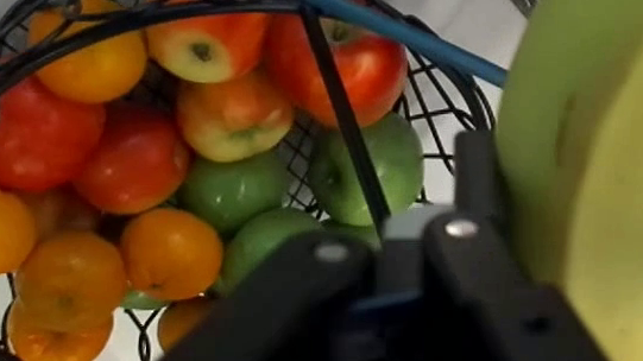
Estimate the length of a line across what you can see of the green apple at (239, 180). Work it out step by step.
Actual span ≈ 5.9 cm
Edge pixels: (190, 210), (278, 157)
Apparent span = √((278 - 190)² + (210 - 157)²) = 103 px
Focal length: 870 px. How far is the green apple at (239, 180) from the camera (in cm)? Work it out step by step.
Distance = focal length × actual span / apparent span = 870 × 5.9 / 103 = 49.8 cm
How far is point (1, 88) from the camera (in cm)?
36.0
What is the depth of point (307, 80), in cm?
42.3
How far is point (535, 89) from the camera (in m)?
0.141
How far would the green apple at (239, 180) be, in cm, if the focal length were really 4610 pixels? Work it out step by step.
Distance = focal length × actual span / apparent span = 4610 × 5.9 / 103 = 264.1 cm
